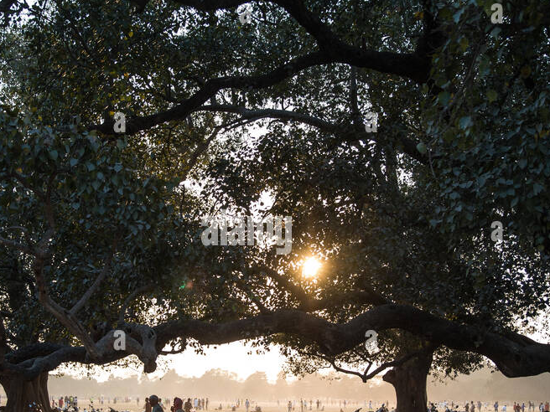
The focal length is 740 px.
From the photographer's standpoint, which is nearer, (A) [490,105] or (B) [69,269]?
(A) [490,105]

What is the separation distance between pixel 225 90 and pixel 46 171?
19.4 feet

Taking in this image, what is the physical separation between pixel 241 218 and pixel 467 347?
5.66 meters

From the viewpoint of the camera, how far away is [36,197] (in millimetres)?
11212

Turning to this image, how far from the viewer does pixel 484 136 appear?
909 cm

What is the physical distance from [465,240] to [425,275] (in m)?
3.65

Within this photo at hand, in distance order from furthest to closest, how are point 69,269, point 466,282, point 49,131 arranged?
point 466,282 → point 69,269 → point 49,131

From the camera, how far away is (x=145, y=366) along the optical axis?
12452mm

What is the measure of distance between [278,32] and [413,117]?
3248mm

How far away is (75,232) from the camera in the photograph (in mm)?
13084

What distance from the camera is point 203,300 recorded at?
15.3 meters

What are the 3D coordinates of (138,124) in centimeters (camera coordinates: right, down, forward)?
(-251, -149, 1367)

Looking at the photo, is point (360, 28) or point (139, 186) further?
point (360, 28)

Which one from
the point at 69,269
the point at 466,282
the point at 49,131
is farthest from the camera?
the point at 466,282

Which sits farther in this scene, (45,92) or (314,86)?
(314,86)

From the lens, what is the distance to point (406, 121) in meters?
14.9

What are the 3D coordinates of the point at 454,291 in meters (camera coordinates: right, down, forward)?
(3.72, 1.80, 15.39)

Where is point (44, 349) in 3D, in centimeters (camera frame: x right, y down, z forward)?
(-597, 371, 1860)

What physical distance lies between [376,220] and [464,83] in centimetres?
787

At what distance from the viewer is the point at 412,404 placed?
35.1 metres

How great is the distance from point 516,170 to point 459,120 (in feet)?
4.43

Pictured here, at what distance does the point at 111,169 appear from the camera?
10.1 m

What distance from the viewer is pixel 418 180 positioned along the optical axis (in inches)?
601
